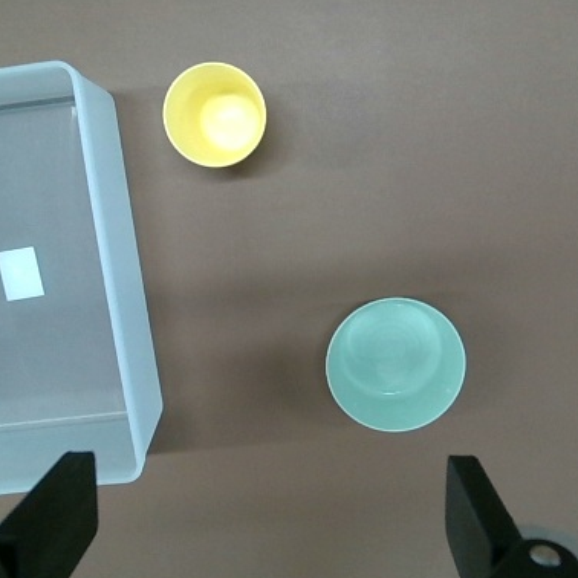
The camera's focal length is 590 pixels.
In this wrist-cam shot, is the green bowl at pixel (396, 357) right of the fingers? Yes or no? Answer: Yes
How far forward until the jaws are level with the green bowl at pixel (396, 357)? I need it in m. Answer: Roughly 0.388 m
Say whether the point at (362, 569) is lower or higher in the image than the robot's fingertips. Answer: Lower
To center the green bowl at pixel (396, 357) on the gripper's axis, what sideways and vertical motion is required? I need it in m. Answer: 0.089 m right and 0.082 m down
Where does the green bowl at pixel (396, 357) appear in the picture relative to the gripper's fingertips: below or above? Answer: Above
